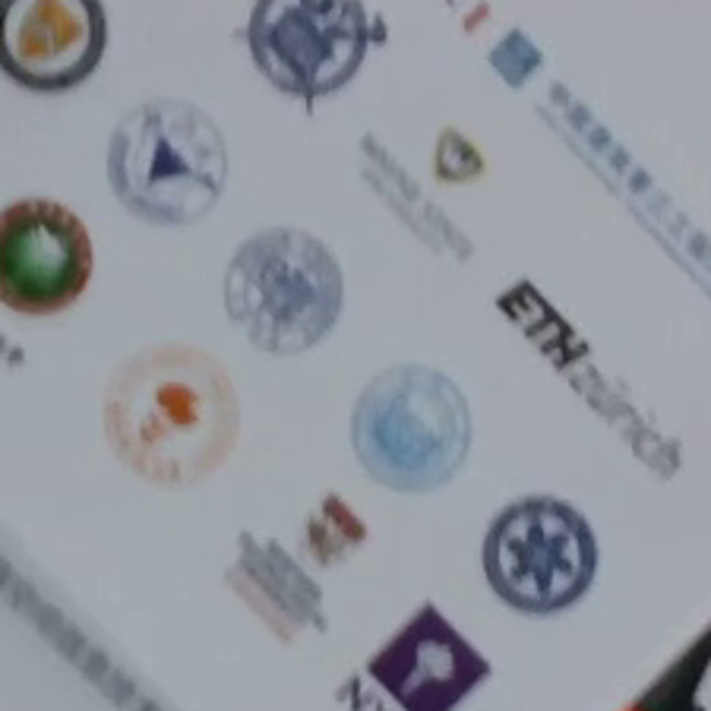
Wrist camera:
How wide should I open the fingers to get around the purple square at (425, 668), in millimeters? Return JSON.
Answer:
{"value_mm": 13}
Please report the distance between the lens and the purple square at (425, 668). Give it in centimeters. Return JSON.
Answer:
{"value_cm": 28.7}
